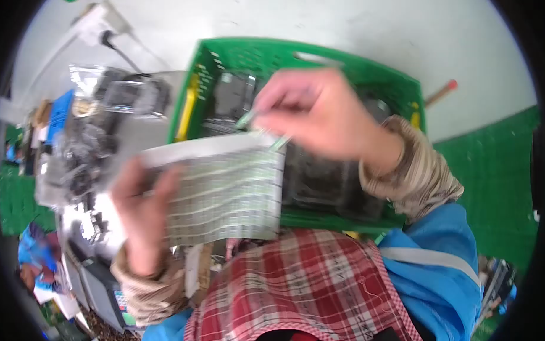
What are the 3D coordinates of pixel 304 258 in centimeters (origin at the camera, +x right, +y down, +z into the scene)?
(4.3, 11.6, 21.8)

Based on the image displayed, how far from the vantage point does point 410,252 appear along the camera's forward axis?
0.468 ft

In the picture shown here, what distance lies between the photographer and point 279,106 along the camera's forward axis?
0.174m

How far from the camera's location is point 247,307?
154 millimetres

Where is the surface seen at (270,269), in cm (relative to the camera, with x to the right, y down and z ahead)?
(-0.2, 13.8, 22.8)

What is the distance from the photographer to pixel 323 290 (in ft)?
0.565

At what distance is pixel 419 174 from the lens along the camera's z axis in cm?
15.4

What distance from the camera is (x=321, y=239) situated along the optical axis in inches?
9.91

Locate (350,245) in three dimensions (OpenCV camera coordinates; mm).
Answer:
(105, 101, 214)

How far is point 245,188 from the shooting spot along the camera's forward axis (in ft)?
0.960

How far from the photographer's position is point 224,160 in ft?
0.767

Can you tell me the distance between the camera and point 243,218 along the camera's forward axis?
31.0 cm
